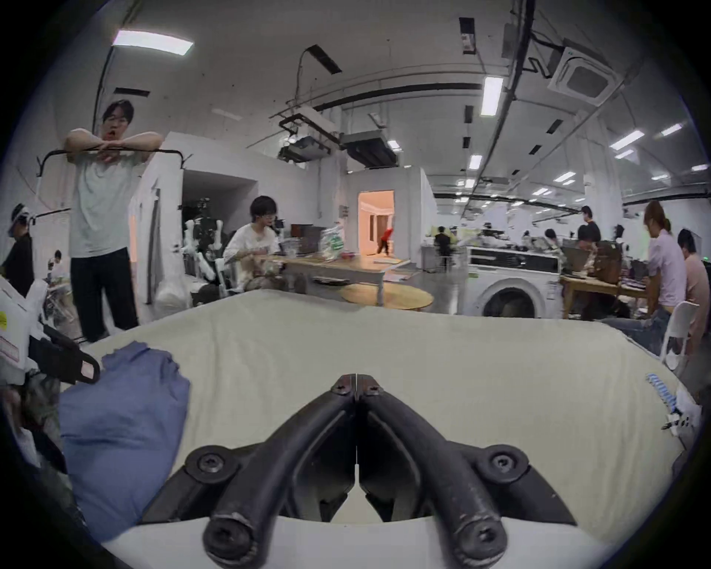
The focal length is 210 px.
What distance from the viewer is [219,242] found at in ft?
8.598

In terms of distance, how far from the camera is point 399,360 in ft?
1.635

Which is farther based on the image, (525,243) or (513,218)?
(513,218)

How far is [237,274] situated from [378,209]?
18.040ft

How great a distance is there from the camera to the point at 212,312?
753mm

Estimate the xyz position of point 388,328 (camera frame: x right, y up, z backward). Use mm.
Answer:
(112, -149, -698)

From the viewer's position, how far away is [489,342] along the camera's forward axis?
557 millimetres

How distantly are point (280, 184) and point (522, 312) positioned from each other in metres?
5.613

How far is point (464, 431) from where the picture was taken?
0.260 meters

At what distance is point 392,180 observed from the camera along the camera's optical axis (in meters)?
5.735

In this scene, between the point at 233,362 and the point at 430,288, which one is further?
the point at 430,288

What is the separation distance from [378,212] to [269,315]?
6160mm

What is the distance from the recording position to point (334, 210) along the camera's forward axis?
594.4cm

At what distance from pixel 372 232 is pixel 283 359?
637.5 cm

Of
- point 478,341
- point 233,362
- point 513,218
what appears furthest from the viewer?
point 513,218

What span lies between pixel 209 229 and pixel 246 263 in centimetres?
148.3

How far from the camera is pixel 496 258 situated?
3.240 feet

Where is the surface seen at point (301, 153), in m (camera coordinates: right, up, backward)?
(-1.504, 3.682, -5.083)

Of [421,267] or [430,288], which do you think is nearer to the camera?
[430,288]

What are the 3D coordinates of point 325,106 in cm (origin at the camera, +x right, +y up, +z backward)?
(-62.3, 367.6, -331.4)

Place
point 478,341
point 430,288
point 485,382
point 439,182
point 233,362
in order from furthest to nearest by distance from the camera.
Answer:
point 439,182
point 430,288
point 478,341
point 233,362
point 485,382

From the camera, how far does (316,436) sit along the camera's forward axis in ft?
0.208

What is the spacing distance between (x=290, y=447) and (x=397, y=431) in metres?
0.038
